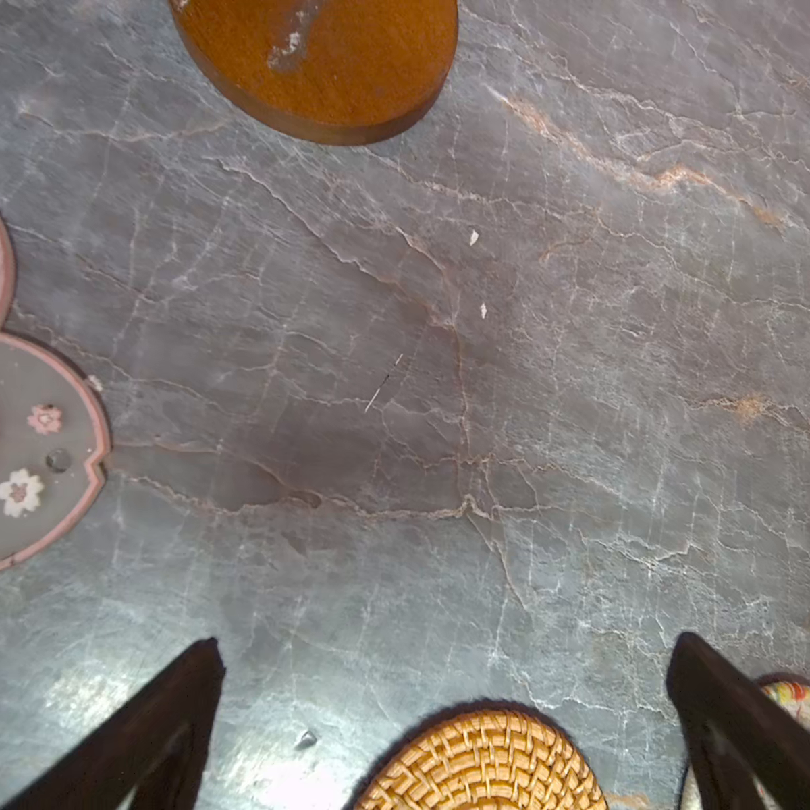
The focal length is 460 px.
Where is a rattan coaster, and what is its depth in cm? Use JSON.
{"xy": [488, 761], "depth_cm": 16.1}
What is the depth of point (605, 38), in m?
0.225
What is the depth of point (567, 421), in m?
0.192
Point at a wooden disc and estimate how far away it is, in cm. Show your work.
Location: (335, 71)
Edges: (204, 72), (447, 72)
Span in the image = 447 − 204 = 243 px
True span ≈ 9.0 cm
Depth = focal length × true span ÷ span in the image = 460 × 9.0 ÷ 243 = 17.0 cm
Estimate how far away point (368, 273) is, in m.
0.175
